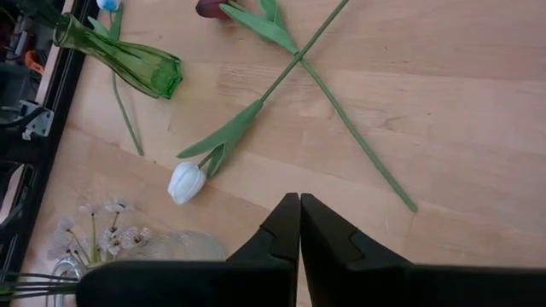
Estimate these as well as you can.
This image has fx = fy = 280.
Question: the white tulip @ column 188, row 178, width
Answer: About 41 millimeters

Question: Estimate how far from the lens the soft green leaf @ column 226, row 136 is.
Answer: About 279 millimeters

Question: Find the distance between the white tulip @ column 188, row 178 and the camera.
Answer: About 287 millimeters

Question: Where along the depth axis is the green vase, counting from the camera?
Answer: About 328 millimeters

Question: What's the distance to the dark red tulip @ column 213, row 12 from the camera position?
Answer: About 319 millimeters

